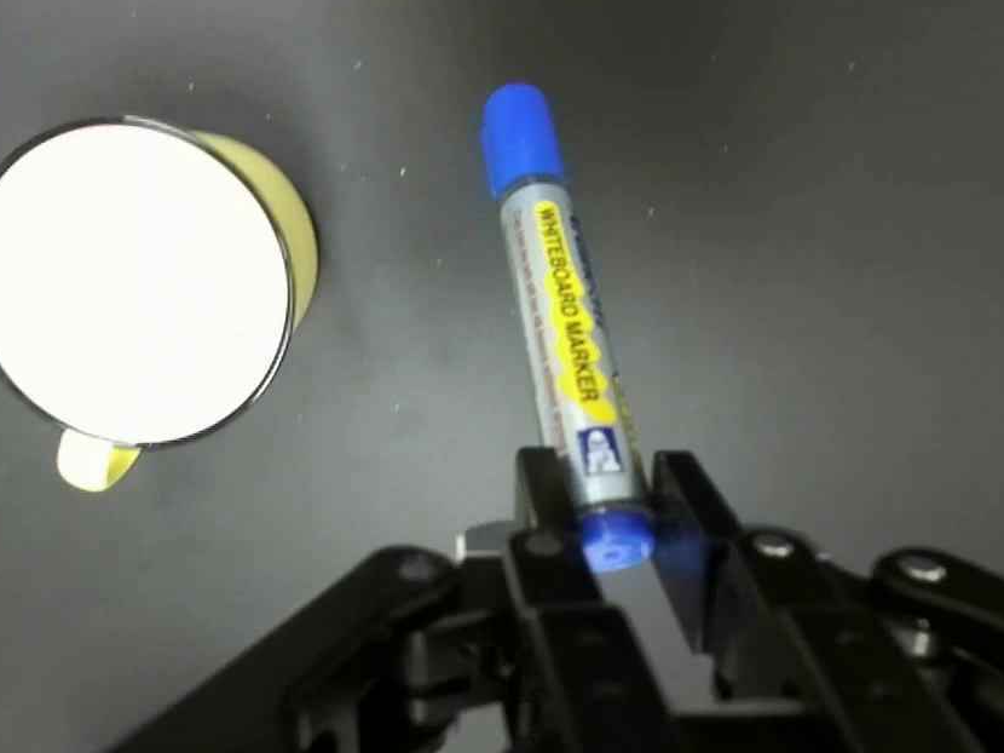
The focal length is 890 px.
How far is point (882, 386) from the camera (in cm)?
35.6
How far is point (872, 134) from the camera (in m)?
0.33
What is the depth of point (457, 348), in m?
0.35
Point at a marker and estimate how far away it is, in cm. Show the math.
Pixel: (584, 418)
Edges: (526, 336), (602, 317)
Size in the image = sqrt((602 - 526)^2 + (336 - 317)^2) = 78 px
Physical size ≈ 1.6 cm
Depth = focal length * physical size / size in the image = 890 * 1.6 / 78 = 18.3 cm
